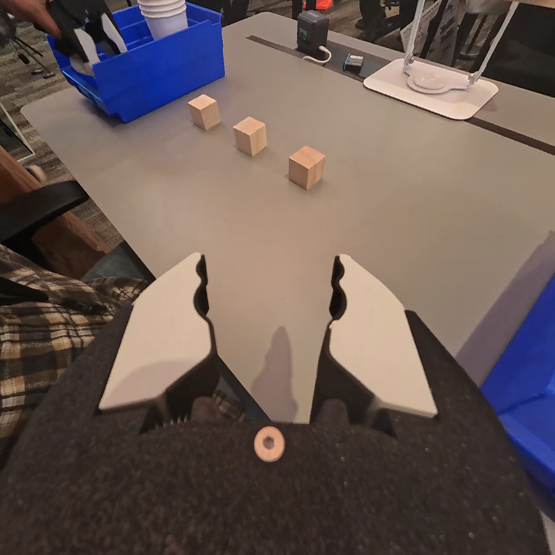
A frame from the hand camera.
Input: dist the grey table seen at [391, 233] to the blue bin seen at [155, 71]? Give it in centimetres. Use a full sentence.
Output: Measured point to point, the grey table seen at [391, 233] and the blue bin seen at [155, 71] are 52.7 cm apart.
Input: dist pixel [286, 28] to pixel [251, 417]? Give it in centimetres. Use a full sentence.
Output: Measured point to point, pixel [286, 28] and pixel [251, 417] are 97.0 cm apart.
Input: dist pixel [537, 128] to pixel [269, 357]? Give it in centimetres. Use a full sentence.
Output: Measured point to point, pixel [537, 128] and pixel [269, 357] are 59.9 cm apart.
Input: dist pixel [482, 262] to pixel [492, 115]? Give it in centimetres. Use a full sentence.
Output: Measured point to point, pixel [482, 262] and pixel [492, 115] are 34.5 cm apart.
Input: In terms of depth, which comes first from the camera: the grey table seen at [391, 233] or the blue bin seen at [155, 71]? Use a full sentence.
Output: The nearer to the camera, of the grey table seen at [391, 233] and the blue bin seen at [155, 71], is the grey table.
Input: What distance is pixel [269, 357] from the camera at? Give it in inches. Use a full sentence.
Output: From where the picture was taken, pixel [269, 357] is about 10.3 in away.
